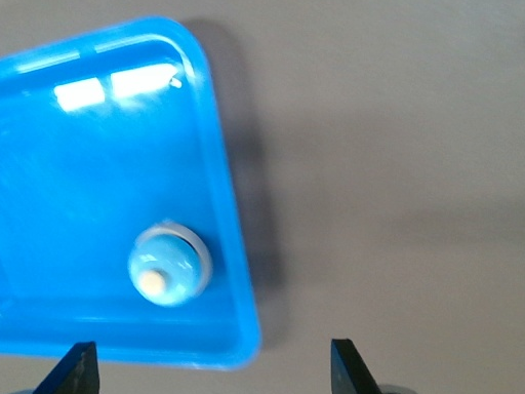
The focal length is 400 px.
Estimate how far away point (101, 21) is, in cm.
28.4
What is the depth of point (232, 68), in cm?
26.7
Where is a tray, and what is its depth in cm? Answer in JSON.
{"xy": [229, 211], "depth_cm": 26.8}
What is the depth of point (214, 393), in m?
0.369
